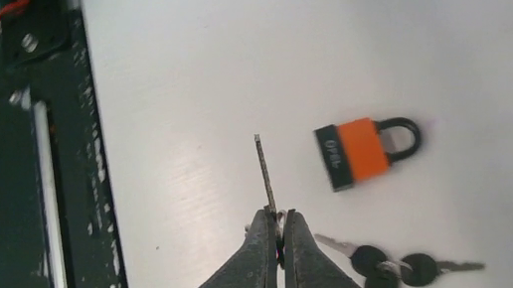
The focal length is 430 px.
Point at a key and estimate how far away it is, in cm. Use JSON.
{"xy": [422, 269], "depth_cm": 28.2}
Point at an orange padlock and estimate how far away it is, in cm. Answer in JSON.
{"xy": [358, 160], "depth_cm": 29.4}
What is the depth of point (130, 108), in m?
0.372
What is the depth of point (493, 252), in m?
0.280
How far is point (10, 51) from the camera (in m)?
0.409
